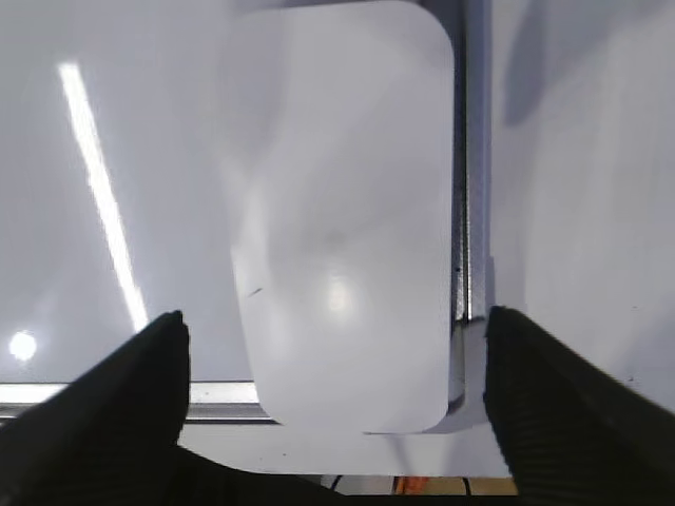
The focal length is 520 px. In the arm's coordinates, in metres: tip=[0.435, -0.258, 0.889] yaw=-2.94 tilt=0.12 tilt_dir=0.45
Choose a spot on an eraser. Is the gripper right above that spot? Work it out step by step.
Eraser: pixel (339, 212)
Where the gripper would land: (343, 288)
Error right in the picture ≈ -0.002 m
Error up in the picture ≈ 0.022 m
Picture right, in the arm's axes = (cos(yaw), sin(yaw)) = (cos(-2.94), sin(-2.94)) = (-0.980, -0.200)
Picture up, in the arm's axes = (-sin(yaw), cos(yaw)) = (0.200, -0.980)
Move = error right × picture right + error up × picture up = -0.002 × (-0.980, -0.200) + 0.022 × (0.200, -0.980) = (0.006, -0.021) m
Goal = tip + move = (0.435, -0.258) + (0.006, -0.021) = (0.441, -0.279) m
Length of the move = √(0.006² + (-0.021)²) = 0.022 m
Lined up (within 0.02 m)? 0.022 ≥ 0.02, so no
